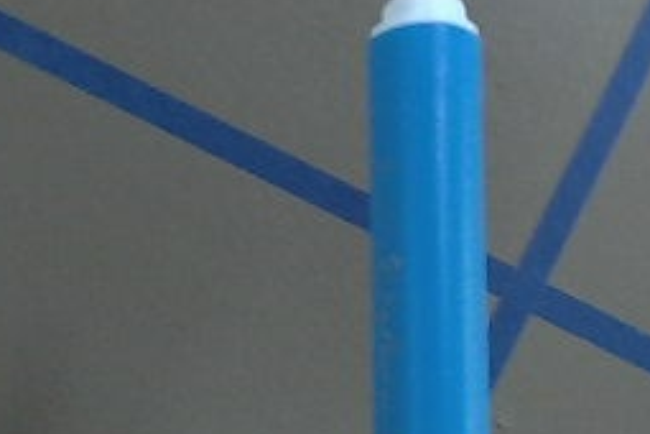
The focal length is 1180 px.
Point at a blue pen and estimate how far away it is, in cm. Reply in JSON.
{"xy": [432, 407], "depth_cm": 14.8}
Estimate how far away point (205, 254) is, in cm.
34.1
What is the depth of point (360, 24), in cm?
34.9
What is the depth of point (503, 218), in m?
0.352
